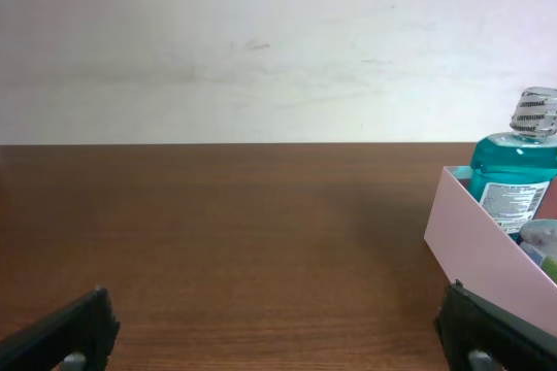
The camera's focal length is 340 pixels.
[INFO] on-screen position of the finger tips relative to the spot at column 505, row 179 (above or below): below
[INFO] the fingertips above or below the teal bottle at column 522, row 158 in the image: below
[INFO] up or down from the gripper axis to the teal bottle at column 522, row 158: down
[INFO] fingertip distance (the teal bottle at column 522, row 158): 28.6 centimetres
